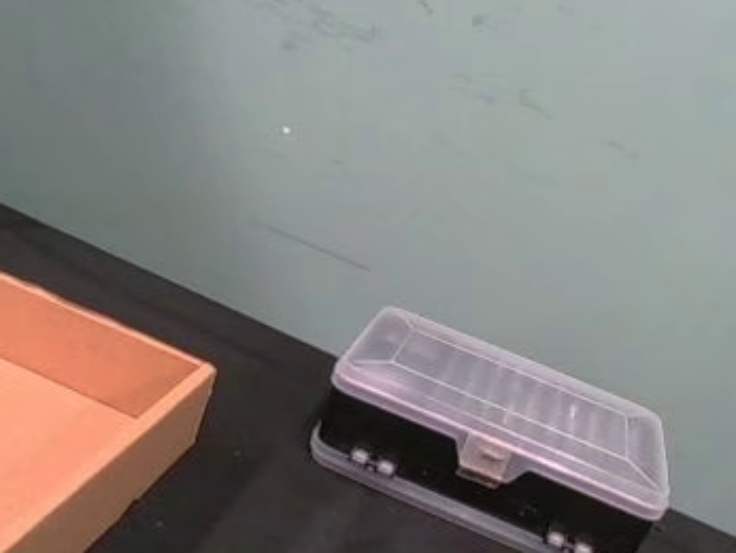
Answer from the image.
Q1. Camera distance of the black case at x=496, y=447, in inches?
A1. 13.9

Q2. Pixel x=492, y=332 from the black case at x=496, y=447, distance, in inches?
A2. 15.1

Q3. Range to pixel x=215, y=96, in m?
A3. 0.764

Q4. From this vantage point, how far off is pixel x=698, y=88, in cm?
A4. 62.8

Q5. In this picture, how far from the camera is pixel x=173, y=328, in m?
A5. 0.452

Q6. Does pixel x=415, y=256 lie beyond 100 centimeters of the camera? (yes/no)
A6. No.

